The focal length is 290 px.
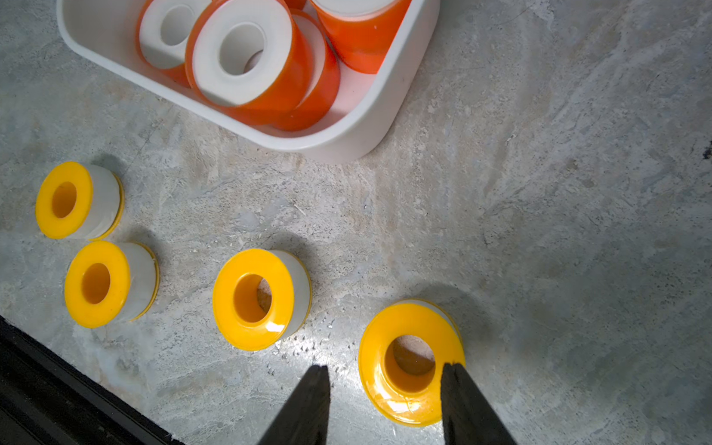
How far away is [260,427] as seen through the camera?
201 millimetres

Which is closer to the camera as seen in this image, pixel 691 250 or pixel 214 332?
pixel 691 250

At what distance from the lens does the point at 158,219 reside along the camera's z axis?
244mm

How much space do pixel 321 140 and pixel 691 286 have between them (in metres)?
0.201

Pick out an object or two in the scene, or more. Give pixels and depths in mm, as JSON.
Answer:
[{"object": "table", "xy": [587, 228], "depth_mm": 153}]

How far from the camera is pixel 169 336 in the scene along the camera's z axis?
0.754ft

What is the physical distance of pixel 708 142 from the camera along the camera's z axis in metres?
0.140

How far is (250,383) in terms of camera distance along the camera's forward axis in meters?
0.206

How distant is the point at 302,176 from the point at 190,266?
109 millimetres

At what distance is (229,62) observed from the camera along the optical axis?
18.2 cm

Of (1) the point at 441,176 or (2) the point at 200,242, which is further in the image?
(2) the point at 200,242

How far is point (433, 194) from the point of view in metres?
0.180

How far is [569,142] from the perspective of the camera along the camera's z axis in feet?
0.523

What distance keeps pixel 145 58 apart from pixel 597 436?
36.8 centimetres

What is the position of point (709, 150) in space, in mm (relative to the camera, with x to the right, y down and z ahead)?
(190, -36, 139)

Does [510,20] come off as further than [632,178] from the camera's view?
Yes

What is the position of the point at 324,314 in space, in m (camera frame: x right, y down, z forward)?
(-0.020, 0.056, 0.195)

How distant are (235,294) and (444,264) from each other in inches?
5.21
